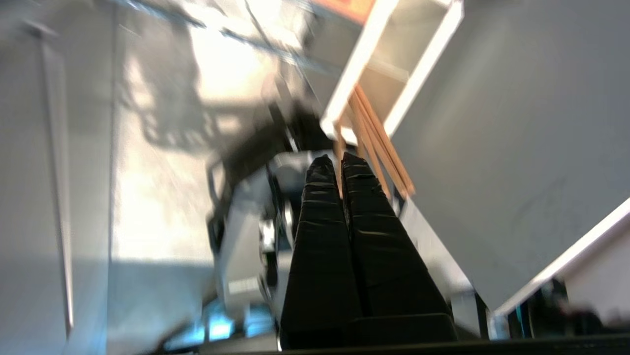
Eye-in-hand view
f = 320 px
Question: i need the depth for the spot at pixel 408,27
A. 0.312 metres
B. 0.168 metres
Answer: A

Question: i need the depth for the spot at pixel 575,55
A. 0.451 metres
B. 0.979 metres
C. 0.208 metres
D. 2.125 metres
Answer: C

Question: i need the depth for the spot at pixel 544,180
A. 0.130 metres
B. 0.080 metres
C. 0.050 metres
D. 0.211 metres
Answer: D

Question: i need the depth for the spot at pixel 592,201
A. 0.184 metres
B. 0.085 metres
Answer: A

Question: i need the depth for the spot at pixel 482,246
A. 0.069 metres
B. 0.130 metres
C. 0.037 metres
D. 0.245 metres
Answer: D

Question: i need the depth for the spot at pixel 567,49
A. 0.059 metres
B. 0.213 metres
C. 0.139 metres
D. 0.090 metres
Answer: B

